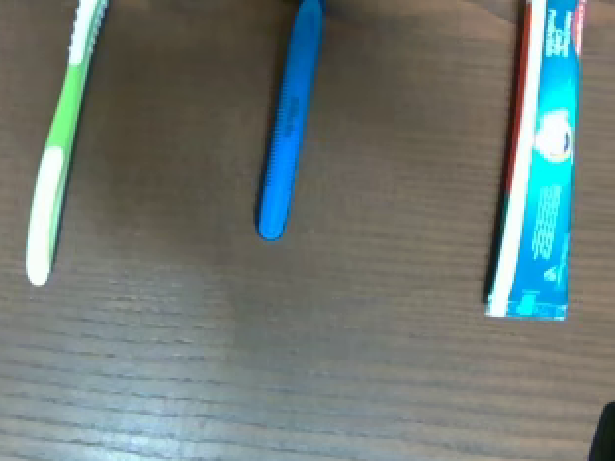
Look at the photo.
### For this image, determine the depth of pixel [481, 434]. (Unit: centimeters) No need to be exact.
Relative to the camera, pixel [481, 434] sits at a depth of 26 cm.

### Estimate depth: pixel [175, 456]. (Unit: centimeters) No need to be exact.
In this image, the depth of pixel [175, 456] is roughly 24 cm.

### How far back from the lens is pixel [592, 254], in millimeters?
Seen from the camera, pixel [592, 254] lies at a depth of 264 mm.

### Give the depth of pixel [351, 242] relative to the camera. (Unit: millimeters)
In this image, the depth of pixel [351, 242] is roughly 250 mm.

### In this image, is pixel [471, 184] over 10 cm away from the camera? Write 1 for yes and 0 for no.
1

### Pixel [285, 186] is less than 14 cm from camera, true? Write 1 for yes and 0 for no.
0

